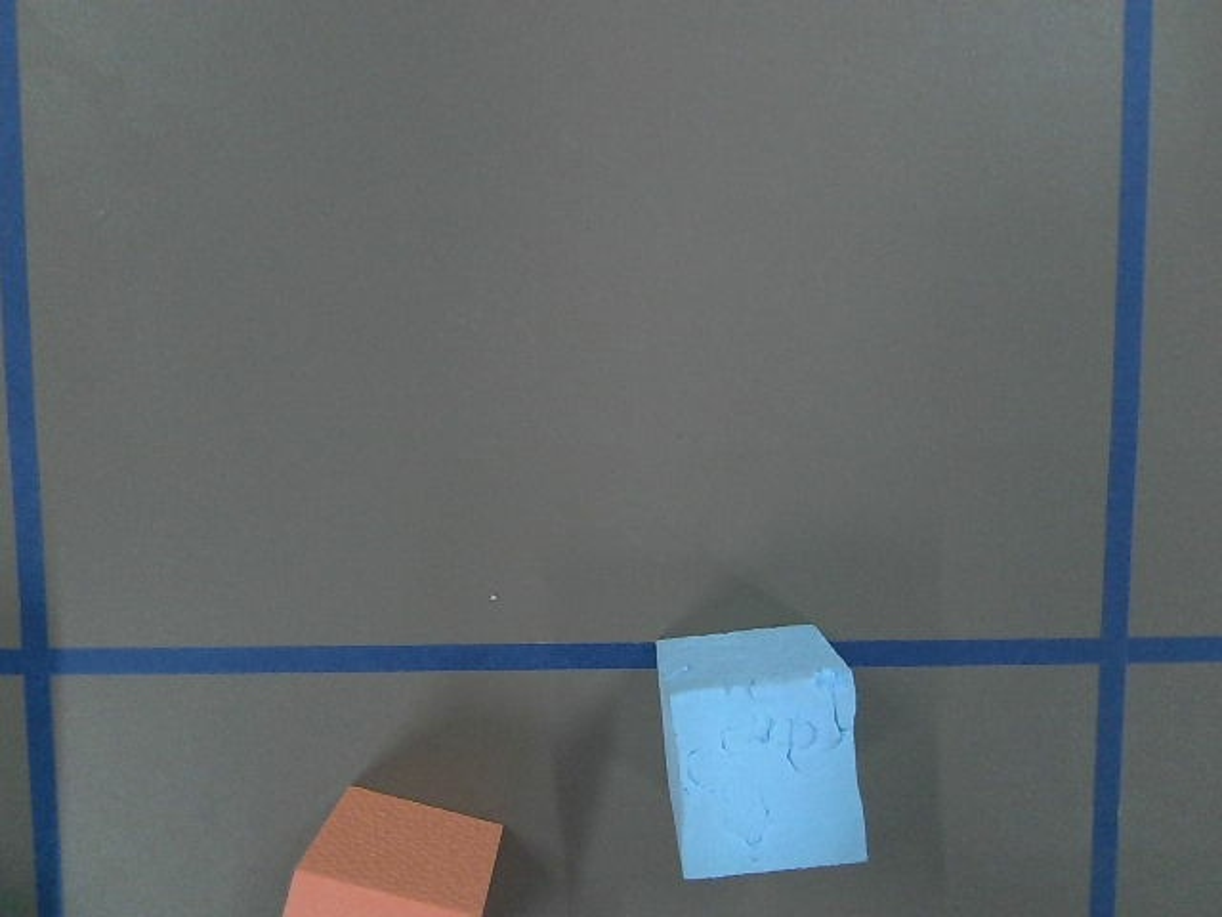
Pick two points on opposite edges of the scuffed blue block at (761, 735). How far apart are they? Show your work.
True size: about 7.8 cm
Opposite edges: (751, 632), (775, 869)
Size in the image = sqrt((775 - 751)^2 + (869 - 632)^2) = 238 px
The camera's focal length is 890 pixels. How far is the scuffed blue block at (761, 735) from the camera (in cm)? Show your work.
Depth = focal length * true size / size in the image = 890 * 7.8 / 238 = 29.2 cm
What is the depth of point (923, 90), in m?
0.314
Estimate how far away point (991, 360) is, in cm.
32.2
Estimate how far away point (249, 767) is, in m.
0.329
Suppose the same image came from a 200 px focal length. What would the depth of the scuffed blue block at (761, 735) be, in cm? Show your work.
Depth = focal length * true size / size in the image = 200 * 7.8 / 238 = 6.6 cm
